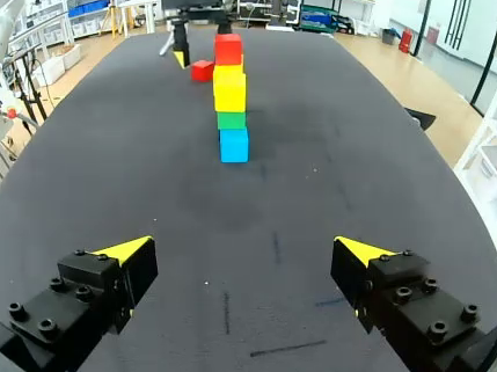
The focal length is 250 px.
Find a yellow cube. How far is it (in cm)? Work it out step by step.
Position in the image: (228, 85)
Edge pixels: (229, 74), (229, 111)
Size in the image = 111 - 74 = 37 px
Physical size ≈ 3.7 cm
Distance from the camera = focal length × physical size / size in the image = 250 × 3.7 / 37 = 25.0 cm
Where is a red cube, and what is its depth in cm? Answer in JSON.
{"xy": [228, 46], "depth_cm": 25.2}
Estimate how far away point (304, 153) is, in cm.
29.3
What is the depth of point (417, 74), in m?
2.744
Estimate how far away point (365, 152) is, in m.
0.300
